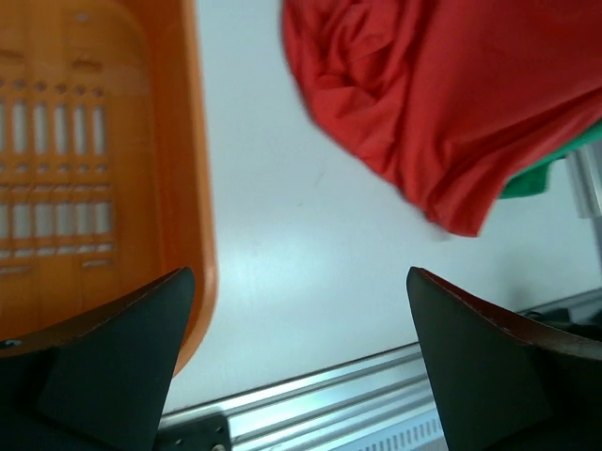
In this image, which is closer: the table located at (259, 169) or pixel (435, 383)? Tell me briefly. The nearer to the camera, of the table located at (259, 169) and pixel (435, 383), is pixel (435, 383).
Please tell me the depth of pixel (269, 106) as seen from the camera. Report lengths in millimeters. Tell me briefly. Pixel (269, 106) has a depth from the camera of 457 millimeters.
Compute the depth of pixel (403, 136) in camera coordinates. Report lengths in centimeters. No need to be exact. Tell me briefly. The depth of pixel (403, 136) is 49 centimeters.
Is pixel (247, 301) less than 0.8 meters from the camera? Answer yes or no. Yes.
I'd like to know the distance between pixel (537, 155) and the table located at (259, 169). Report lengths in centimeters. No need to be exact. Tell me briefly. The 3D distance between pixel (537, 155) and the table located at (259, 169) comes to 32 centimeters.
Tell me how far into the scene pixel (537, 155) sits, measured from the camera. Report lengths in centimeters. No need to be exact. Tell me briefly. Pixel (537, 155) is at a depth of 42 centimeters.
